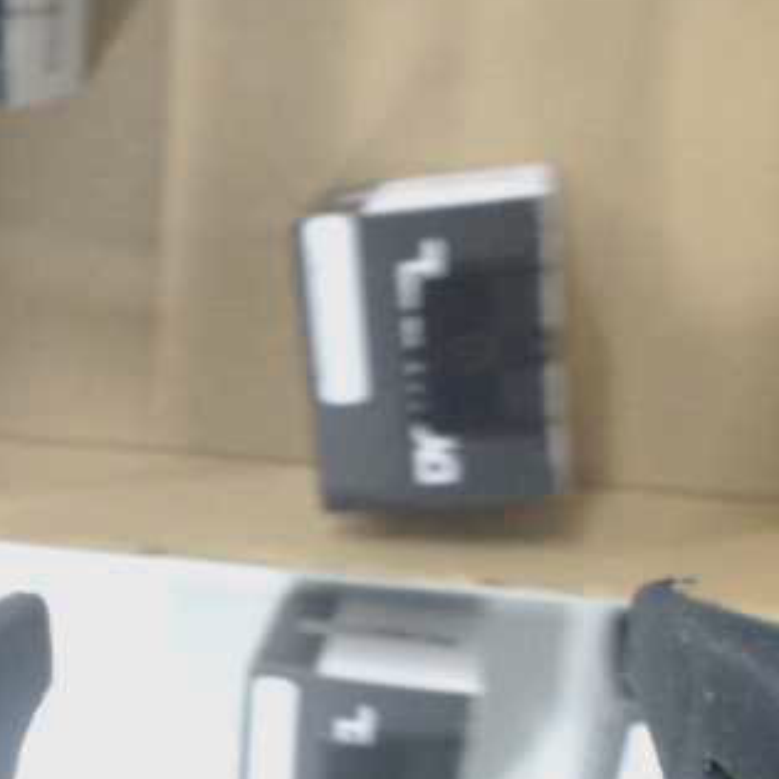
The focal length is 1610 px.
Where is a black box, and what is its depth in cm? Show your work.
Location: (431, 275)
Endpoints: (310, 347), (560, 333)
Size in pixels = √((560 - 310)² + (347 - 333)²) = 250 px
Actual size ≈ 4.6 cm
Distance from the camera = focal length × actual size / size in pixels = 1610 × 4.6 / 250 = 29.6 cm
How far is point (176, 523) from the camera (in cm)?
32.4
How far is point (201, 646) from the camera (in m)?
0.384
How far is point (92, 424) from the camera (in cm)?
36.8
